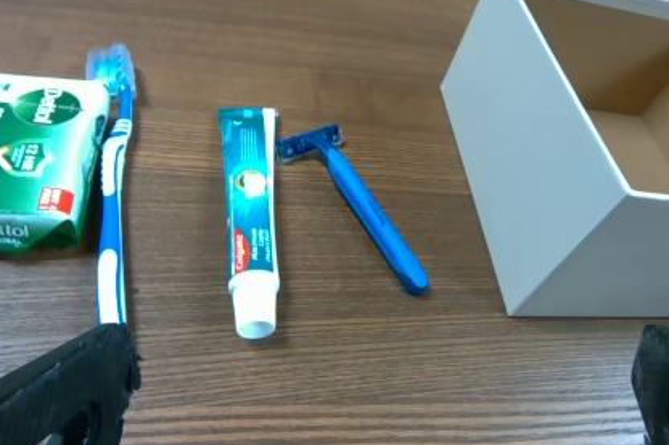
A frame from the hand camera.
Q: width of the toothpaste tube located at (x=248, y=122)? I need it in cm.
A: around 2.1 cm
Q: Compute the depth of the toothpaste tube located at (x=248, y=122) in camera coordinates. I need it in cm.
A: around 29.0 cm
